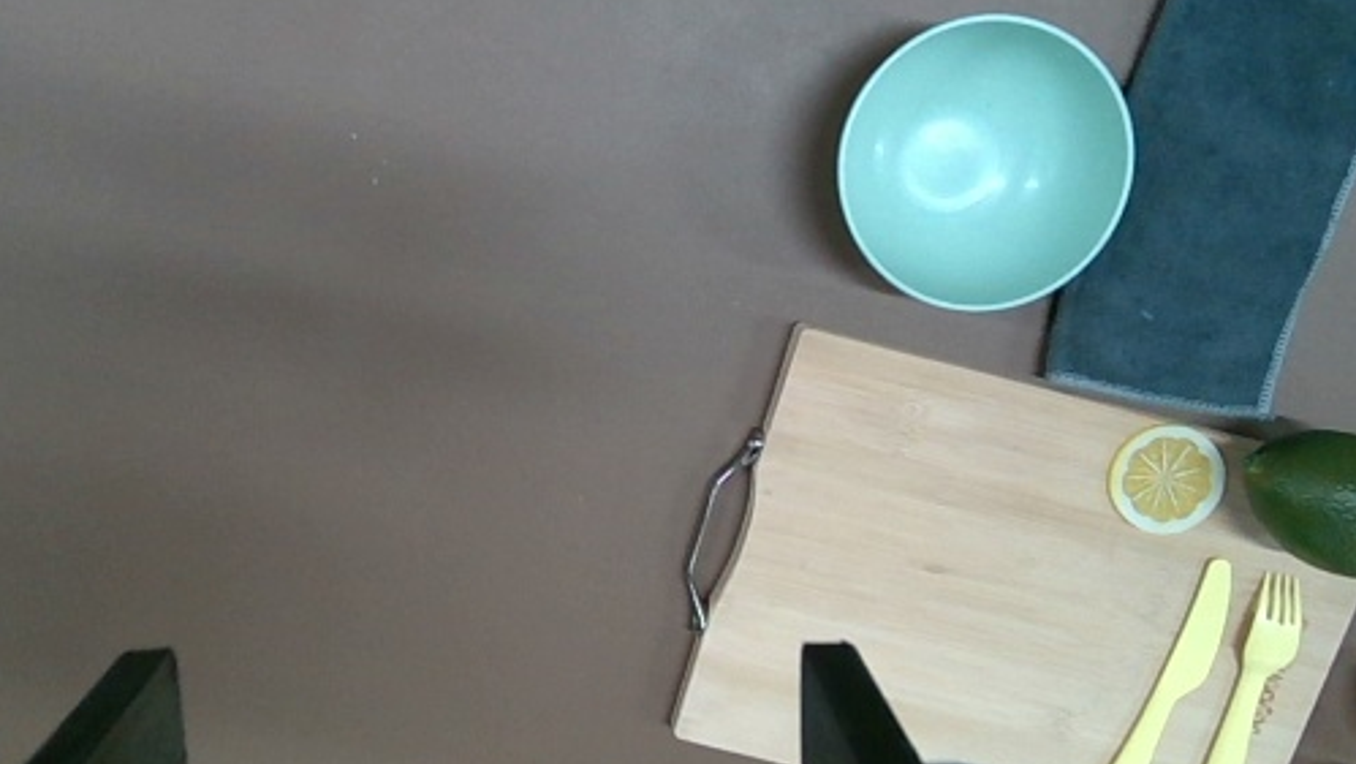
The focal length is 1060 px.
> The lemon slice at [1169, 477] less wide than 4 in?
yes
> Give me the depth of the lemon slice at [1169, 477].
Estimated at 53.6 cm.
